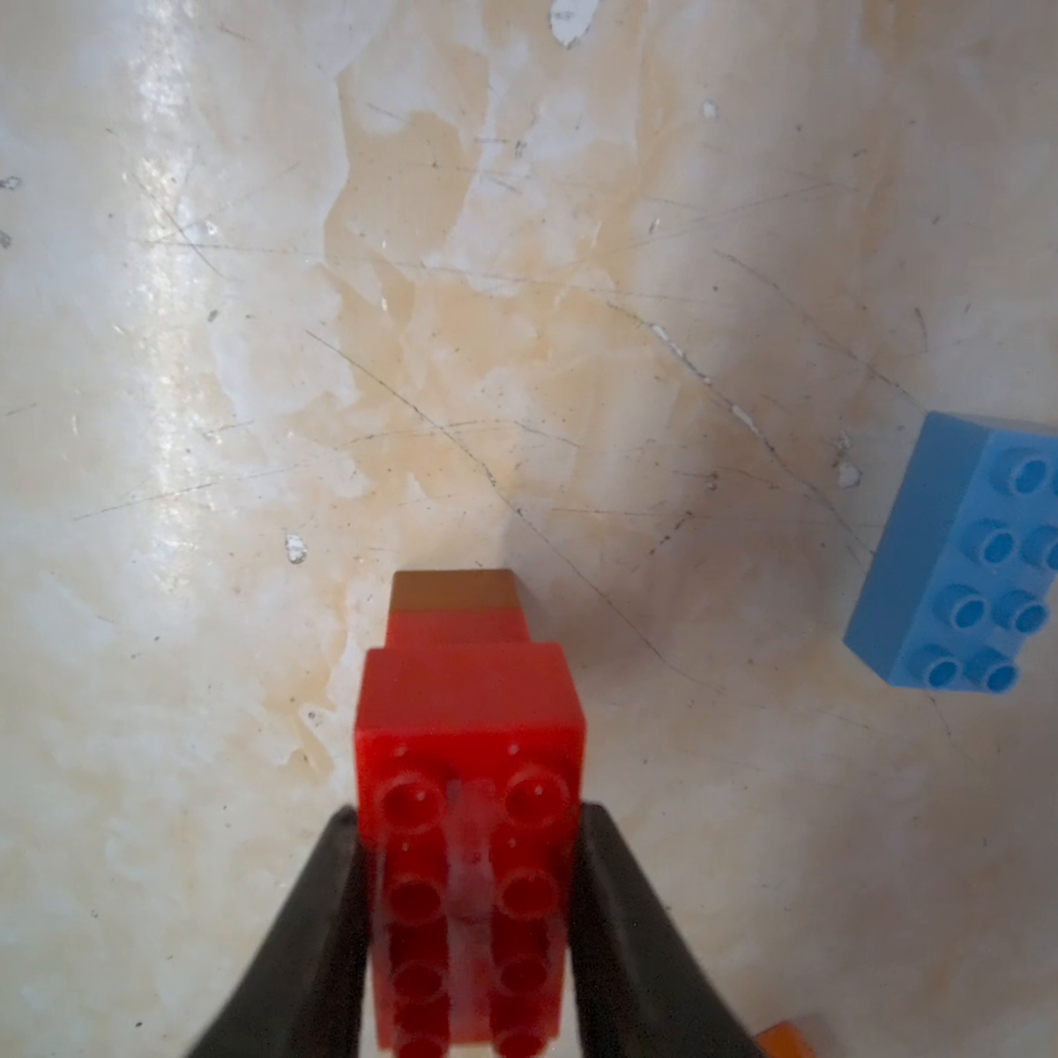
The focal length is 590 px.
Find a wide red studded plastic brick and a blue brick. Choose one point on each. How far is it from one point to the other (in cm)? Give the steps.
Wide red studded plastic brick: at (471, 721), depth ~ 7.9 cm
Blue brick: at (1006, 482), depth ~ 13.5 cm
Offset in the image plane ~ 12.7 cm
Depth offset = 13.5 - 7.9 = 5.6 cm
Total distance = sqrt(offset in the image plane**2 + depth offset**2) = sqrt(12.7**2 + 5.6**2) = 13.9 cm
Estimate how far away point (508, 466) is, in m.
0.15
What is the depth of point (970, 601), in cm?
14.7
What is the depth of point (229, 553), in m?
0.15
